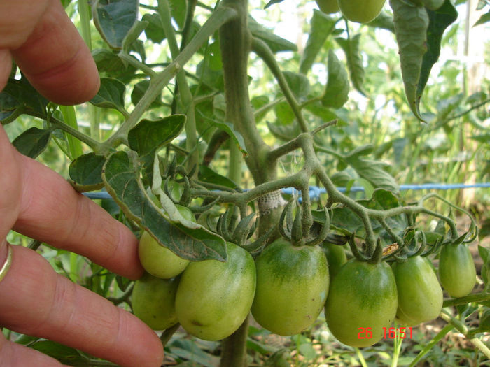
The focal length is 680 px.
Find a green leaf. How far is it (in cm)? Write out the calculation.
Pixel: (154, 217)
Opposite edges: (103, 168), (224, 260)
Span in pixels = √((224 - 103)² + (260 - 168)²) = 152 px
Actual span ≈ 6.9 cm
Distance from the camera = focal length × actual span / span in pixels = 680 × 6.9 / 152 = 30.9 cm
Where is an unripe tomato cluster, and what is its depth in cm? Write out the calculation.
Pixel: (300, 290)
Opposite edges: (132, 296), (474, 284)
Span in pixels = √((474 - 132)² + (296 - 284)²) = 342 px
Actual span ≈ 18.1 cm
Distance from the camera = focal length × actual span / span in pixels = 680 × 18.1 / 342 = 36.0 cm
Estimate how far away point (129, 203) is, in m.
0.312
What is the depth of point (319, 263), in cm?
36.0
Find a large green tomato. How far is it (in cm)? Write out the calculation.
Pixel: (216, 294)
Opposite edges: (190, 333), (246, 252)
Span in pixels = √((246 - 190)² + (333 - 252)²) = 98 px
Actual span ≈ 5.0 cm
Distance from the camera = focal length × actual span / span in pixels = 680 × 5.0 / 98 = 34.7 cm
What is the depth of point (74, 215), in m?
0.366
